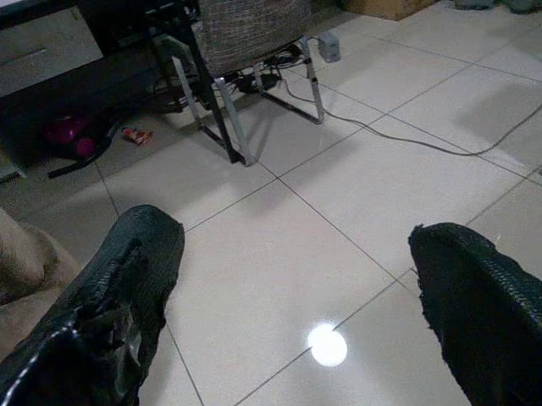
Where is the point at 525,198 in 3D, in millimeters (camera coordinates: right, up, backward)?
(695, 4, -941)

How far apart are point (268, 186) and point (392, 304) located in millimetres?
553

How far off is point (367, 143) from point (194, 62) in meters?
0.641

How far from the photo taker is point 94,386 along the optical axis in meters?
0.059

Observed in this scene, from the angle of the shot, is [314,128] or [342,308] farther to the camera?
[314,128]

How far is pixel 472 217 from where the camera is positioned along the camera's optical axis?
36.80 inches

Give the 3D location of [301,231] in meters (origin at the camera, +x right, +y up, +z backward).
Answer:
(0.090, -0.094, -1.026)

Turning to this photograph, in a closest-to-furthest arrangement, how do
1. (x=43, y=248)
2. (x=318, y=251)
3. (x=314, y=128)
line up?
(x=43, y=248), (x=318, y=251), (x=314, y=128)

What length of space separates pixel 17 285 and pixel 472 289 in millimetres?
733

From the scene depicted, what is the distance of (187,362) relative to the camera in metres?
0.834

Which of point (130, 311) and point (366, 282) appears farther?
point (366, 282)

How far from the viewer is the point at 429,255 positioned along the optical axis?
0.087 metres

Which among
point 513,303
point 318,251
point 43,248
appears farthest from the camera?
point 318,251

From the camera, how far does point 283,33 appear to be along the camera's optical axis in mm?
1067

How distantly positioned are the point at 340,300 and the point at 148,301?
2.789 ft

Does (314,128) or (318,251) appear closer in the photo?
(318,251)

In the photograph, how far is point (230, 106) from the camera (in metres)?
1.155

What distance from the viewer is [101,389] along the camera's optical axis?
0.061 metres

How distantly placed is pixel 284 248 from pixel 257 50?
1.996 ft

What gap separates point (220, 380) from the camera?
31.28 inches

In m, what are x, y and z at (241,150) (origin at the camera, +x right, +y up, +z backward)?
(-0.108, 0.180, -1.251)

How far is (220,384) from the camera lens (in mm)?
788

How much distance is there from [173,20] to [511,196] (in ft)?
3.777
